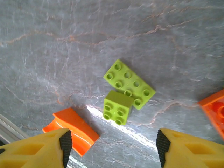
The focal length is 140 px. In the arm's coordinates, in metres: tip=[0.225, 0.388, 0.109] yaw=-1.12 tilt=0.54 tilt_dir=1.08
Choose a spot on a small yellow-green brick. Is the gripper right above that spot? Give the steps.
Small yellow-green brick: pixel (117, 106)
Going straight down, the gripper lands at: (135, 109)
Gap right in the image ~ -0.018 m
Gap up in the image ~ 0.006 m
Image right, in the arm's axes = (cos(yaw), sin(yaw)) = (cos(-1.12), sin(-1.12)) = (0.436, -0.900)
Image up, in the arm's axes = (-sin(yaw), cos(yaw)) = (0.900, 0.436)
Move = gap right * image right + gap up * image up = -0.018 * (0.436, -0.900) + 0.006 * (0.900, 0.436) = (-0.002, 0.019) m
Goal = tip + move = (0.225, 0.388) + (-0.002, 0.019) = (0.223, 0.407) m
Distance to move = sqrt((-0.002)**2 + 0.019**2) = 0.019 m
Lined up (within 0.02 m)? 0.019 < 0.02, so yes
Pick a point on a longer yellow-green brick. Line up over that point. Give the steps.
Longer yellow-green brick: pixel (129, 84)
Going straight down, the gripper lands at: (135, 109)
Gap right in the image ~ -0.008 m
Gap up in the image ~ 0.032 m
Image right, in the arm's axes = (cos(yaw), sin(yaw)) = (cos(-1.12), sin(-1.12)) = (0.436, -0.900)
Image up, in the arm's axes = (-sin(yaw), cos(yaw)) = (0.900, 0.436)
Move = gap right * image right + gap up * image up = -0.008 * (0.436, -0.900) + 0.032 * (0.900, 0.436) = (0.025, 0.021) m
Goal = tip + move = (0.225, 0.388) + (0.025, 0.021) = (0.250, 0.409) m
Distance to move = sqrt(0.025**2 + 0.021**2) = 0.033 m
Lined up before the move (within 0.02 m)? 0.033 >= 0.02, so no
